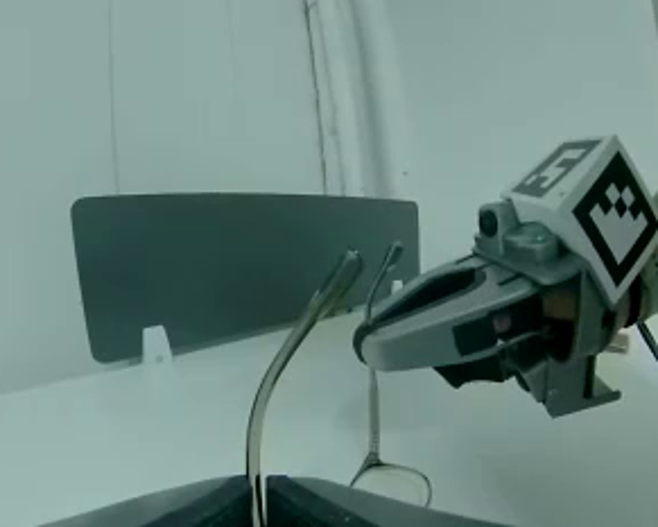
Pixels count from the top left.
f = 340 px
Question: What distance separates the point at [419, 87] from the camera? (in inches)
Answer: 38.7 in

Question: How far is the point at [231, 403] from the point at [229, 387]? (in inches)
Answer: 1.8 in

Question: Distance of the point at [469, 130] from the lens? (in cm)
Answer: 96.3 cm

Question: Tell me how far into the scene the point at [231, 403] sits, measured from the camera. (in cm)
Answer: 33.3 cm

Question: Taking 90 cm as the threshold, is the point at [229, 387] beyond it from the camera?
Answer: no

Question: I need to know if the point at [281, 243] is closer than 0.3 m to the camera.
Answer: no

